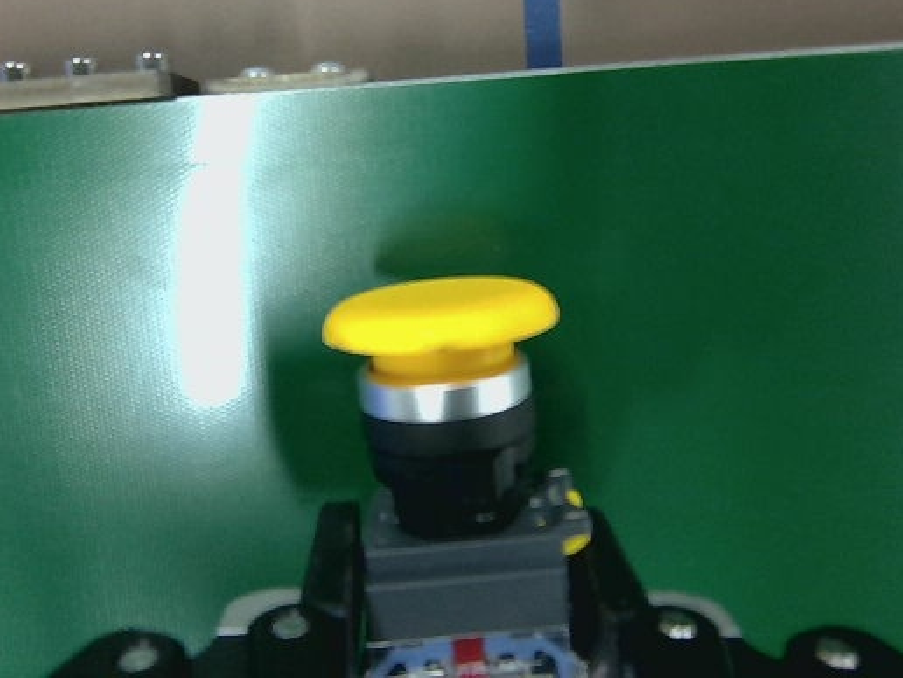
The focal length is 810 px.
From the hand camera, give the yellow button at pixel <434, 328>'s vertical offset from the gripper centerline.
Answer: To bring the jaws onto the yellow button at pixel <434, 328> vertically in the wrist view, the gripper should travel 4.8 cm up.
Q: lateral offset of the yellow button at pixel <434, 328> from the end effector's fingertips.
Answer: Laterally, the yellow button at pixel <434, 328> lies away from the gripper tips by 0.8 cm to the left.
